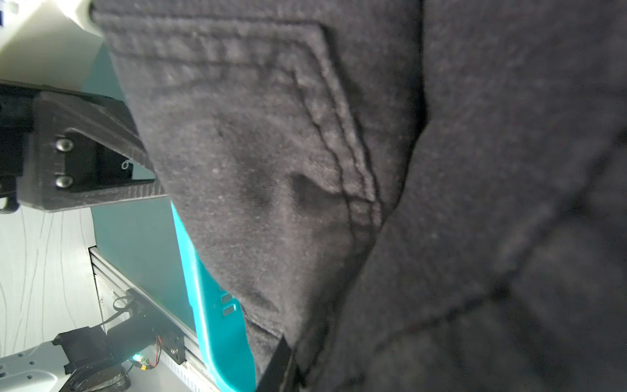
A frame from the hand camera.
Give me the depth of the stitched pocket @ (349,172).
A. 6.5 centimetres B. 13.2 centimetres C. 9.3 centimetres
A
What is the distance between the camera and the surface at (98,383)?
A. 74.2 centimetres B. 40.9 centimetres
B
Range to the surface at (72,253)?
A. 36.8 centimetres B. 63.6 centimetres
B
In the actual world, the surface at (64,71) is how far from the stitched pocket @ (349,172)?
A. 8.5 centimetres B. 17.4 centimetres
B
